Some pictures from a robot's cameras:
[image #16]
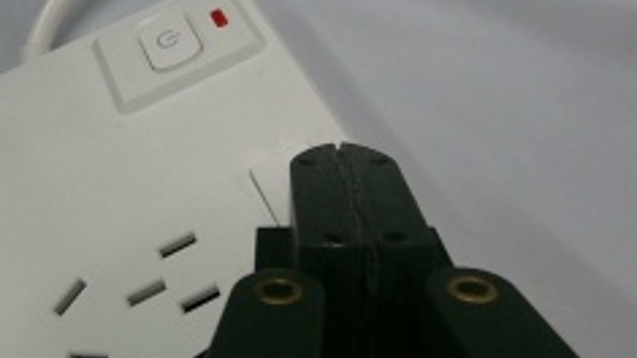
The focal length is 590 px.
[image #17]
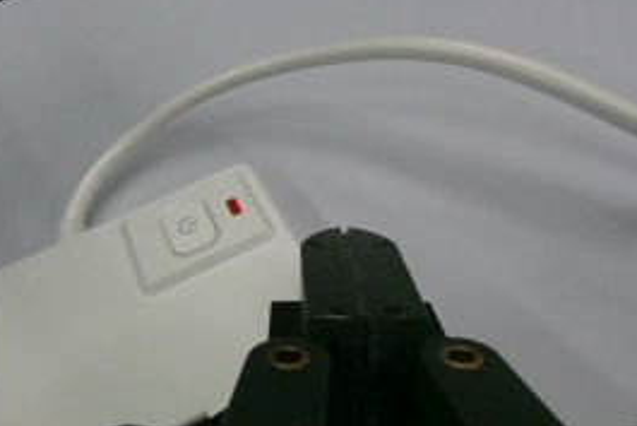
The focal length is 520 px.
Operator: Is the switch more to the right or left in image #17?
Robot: Left.
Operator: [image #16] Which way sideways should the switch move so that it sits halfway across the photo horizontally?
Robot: Right.
